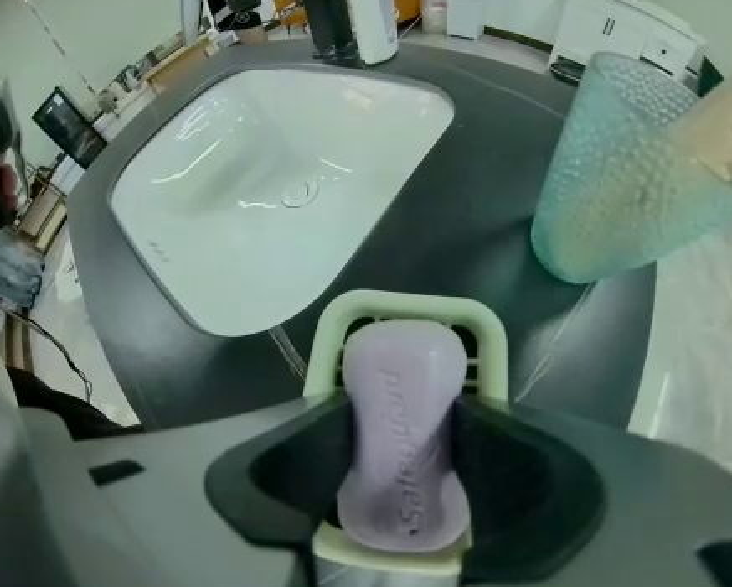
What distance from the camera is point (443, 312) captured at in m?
0.11

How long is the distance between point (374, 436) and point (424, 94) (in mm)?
266

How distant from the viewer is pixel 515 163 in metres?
0.14

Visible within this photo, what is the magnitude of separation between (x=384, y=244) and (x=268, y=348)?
86 millimetres

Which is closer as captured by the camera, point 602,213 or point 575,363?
point 602,213

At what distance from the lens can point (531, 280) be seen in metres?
0.12

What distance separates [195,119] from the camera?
306 millimetres

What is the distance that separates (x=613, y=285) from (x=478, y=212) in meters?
0.09

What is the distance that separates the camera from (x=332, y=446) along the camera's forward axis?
0.279ft

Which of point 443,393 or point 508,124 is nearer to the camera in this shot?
point 443,393

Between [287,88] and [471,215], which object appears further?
[287,88]

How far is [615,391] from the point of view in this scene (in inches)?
3.49

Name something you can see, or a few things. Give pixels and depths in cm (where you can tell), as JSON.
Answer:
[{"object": "black countertop", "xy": [536, 332], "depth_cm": 10.9}, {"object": "green cup", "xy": [620, 171]}, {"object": "pale green soap dish", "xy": [406, 309], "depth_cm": 10.5}]

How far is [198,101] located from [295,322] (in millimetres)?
430

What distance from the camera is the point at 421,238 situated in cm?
13.9

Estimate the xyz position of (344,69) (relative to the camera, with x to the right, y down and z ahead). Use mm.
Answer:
(-33, -256, 230)

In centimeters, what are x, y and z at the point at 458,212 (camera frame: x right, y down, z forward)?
(5.5, -4.9, 14.0)

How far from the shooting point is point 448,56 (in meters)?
0.20
